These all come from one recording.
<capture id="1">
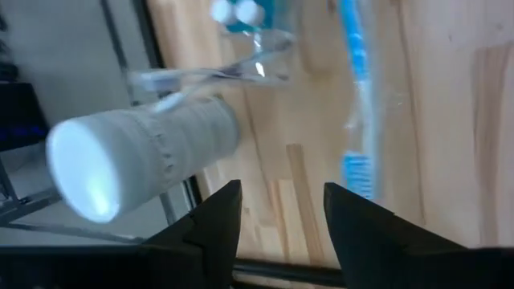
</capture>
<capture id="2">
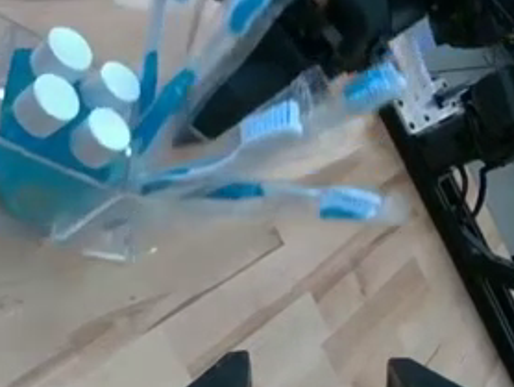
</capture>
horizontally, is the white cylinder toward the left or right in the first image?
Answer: Left
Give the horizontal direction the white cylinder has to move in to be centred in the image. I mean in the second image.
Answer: Right
